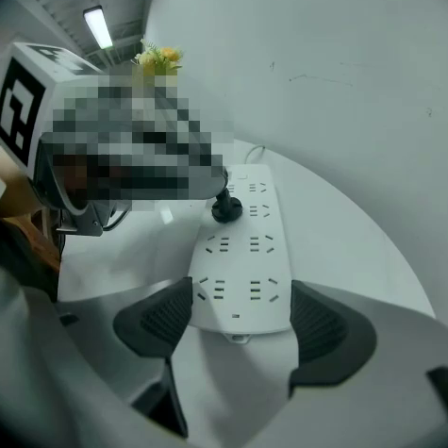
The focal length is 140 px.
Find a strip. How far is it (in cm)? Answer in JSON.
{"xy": [245, 255], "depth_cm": 11.3}
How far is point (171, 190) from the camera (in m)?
0.101
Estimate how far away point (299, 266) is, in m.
0.153
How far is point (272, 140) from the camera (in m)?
0.375
